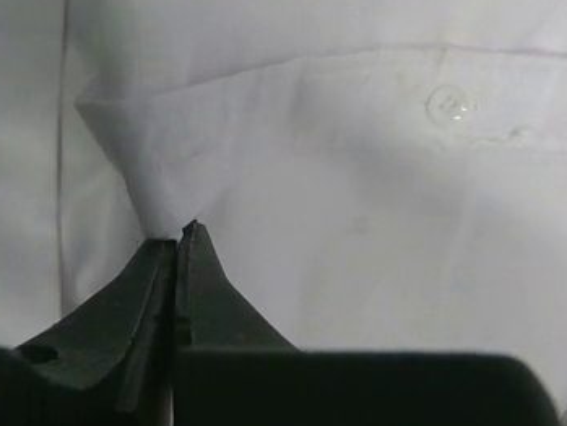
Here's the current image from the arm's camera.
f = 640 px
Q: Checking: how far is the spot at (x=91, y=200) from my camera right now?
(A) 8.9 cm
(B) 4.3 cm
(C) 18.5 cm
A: (C) 18.5 cm
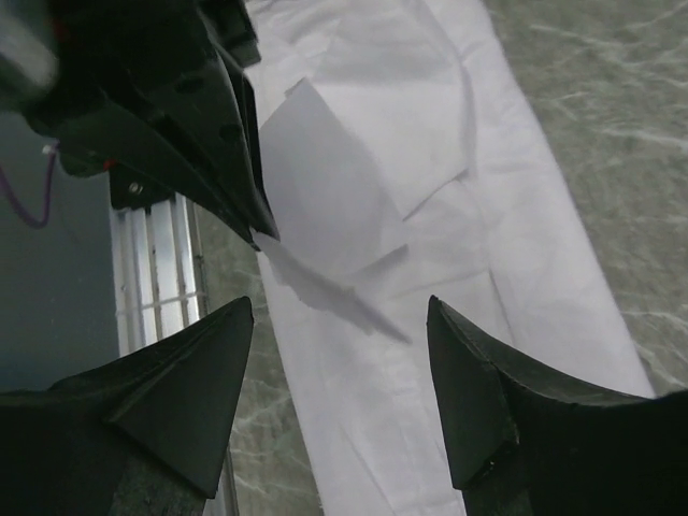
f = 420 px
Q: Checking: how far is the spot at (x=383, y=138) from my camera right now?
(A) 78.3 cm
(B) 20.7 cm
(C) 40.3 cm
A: (C) 40.3 cm
